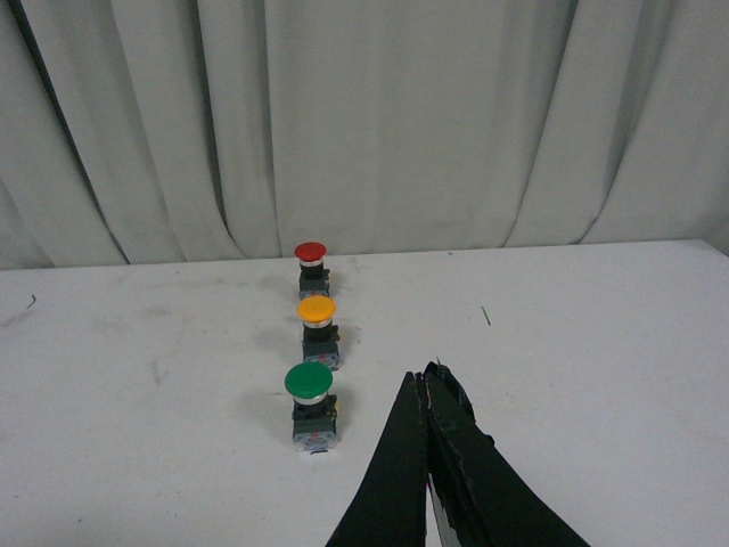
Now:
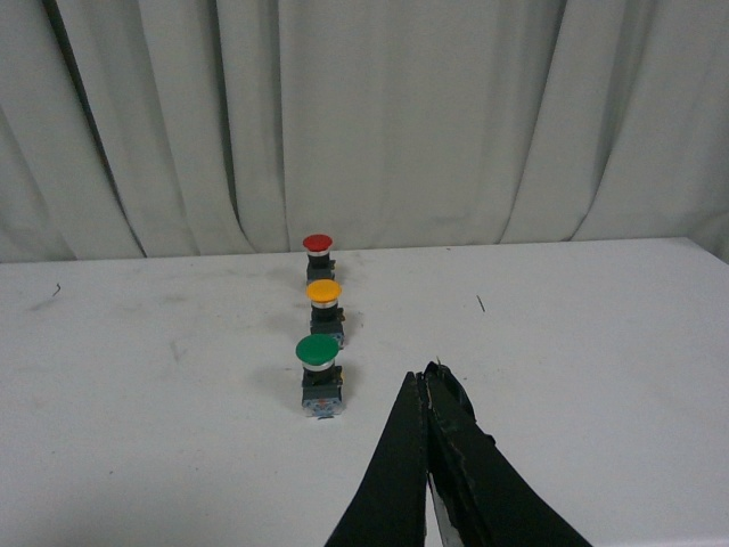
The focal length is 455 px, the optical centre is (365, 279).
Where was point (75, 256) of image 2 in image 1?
[53, 264]
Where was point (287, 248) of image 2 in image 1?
[279, 254]
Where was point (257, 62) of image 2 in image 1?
[242, 55]
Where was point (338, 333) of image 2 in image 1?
[333, 353]
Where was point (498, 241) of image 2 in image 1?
[503, 244]
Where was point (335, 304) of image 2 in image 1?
[329, 323]
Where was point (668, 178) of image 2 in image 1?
[685, 178]
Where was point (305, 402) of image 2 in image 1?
[297, 436]
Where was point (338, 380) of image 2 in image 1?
[332, 412]
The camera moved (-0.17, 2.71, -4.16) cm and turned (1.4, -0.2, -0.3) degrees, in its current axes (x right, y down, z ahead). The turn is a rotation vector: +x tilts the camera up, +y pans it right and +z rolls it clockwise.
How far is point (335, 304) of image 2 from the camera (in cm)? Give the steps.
Same point in image 1: (329, 323)
Lens distortion: small
With the camera's turn undone = (329, 323) rotated by (-1.4, 0.2, 0.3) degrees = (330, 334)
Shift in y = 334 - 304 = 30 px
Pixels from centre = 334 - 279 = 55 px
Depth = (focal length * move down - pixels from centre * move ahead) / shift = (455 * 2.71 - 55 * (-4.16)) / 30 = (1233.05 - (-228.8)) / 30 = 1461.85 / 30 = 48.7 cm
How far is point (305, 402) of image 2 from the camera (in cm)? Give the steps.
Same point in image 1: (297, 436)
Lens distortion: small
With the camera's turn undone = (297, 436) rotated by (-1.4, 0.2, 0.3) degrees = (297, 448)
Shift in y = 448 - 402 = 46 px
Pixels from centre = 448 - 279 = 169 px
Depth = (focal length * move down - pixels from centre * move ahead) / shift = (455 * 2.71 - 169 * (-4.16)) / 46 = (1233.05 - (-703.04)) / 46 = 1936.09 / 46 = 42.1 cm
